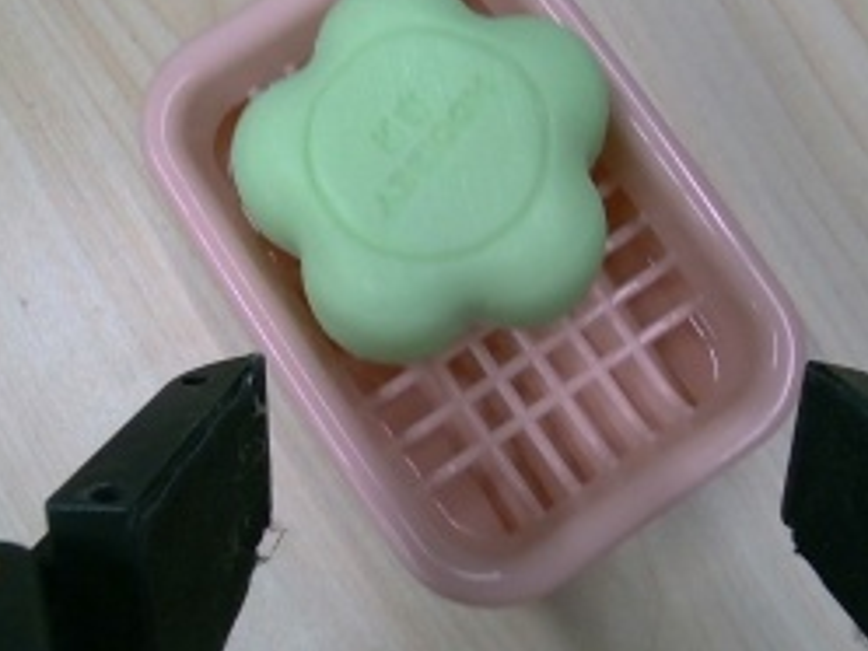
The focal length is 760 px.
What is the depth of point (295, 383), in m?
0.14
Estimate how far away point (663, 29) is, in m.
0.18
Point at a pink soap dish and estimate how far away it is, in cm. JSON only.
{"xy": [519, 446], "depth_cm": 15.9}
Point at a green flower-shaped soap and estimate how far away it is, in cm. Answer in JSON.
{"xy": [414, 148], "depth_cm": 12.0}
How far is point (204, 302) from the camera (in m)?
0.17
